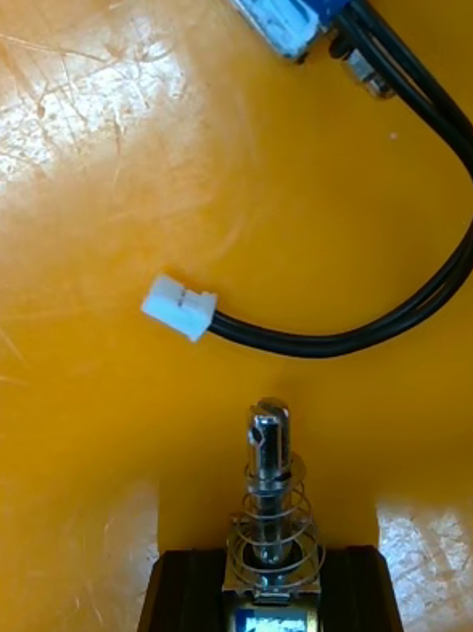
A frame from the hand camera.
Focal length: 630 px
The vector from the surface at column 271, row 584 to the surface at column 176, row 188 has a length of 55mm.
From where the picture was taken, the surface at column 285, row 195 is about 80mm away.
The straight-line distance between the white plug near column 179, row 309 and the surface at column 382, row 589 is 48mm.
